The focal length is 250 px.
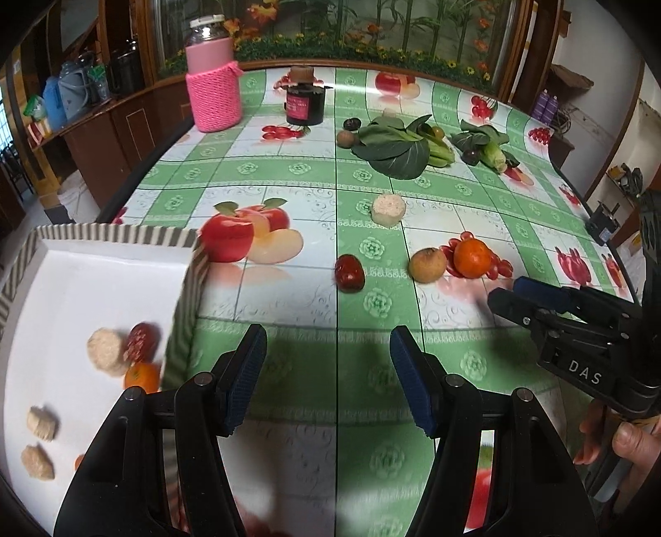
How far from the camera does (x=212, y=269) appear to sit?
0.180 metres

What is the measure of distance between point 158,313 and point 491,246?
0.967 feet

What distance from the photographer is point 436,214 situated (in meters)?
0.234

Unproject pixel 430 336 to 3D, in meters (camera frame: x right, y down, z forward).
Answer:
(0.070, 0.045, 0.161)

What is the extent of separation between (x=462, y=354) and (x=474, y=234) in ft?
0.419

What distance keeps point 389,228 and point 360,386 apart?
136mm

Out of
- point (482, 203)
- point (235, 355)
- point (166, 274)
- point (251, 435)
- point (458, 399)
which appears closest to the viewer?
point (458, 399)

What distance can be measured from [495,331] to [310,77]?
0.372 m

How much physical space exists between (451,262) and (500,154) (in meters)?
0.253

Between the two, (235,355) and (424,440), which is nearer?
(235,355)

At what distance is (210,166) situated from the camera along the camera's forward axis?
0.261 metres

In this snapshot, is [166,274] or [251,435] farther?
[166,274]

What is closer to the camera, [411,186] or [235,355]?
[235,355]

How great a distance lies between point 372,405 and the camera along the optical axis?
0.133 meters

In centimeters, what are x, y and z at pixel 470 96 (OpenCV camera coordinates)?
(29.7, -36.3, 37.5)

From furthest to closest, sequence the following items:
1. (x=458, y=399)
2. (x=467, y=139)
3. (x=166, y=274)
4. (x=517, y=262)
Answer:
(x=467, y=139), (x=517, y=262), (x=166, y=274), (x=458, y=399)

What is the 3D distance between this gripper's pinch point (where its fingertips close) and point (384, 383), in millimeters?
50

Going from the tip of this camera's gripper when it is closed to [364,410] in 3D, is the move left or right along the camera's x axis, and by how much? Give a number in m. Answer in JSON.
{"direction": "right", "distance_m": 0.021}

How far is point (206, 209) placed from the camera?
0.714 feet

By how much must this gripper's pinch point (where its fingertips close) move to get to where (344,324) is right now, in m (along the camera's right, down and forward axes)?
(0.011, 0.001, 0.032)

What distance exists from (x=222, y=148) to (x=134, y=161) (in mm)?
1189

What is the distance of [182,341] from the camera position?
12.8cm

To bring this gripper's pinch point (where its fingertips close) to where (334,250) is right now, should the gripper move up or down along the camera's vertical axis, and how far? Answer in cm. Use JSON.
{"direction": "up", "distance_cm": 5.0}

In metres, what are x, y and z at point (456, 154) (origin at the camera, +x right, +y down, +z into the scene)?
(0.199, -0.178, 0.328)

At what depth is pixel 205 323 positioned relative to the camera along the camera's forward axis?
0.155 metres

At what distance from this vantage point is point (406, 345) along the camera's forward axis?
9.9 cm

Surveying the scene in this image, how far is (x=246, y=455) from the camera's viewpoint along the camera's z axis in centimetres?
10.9
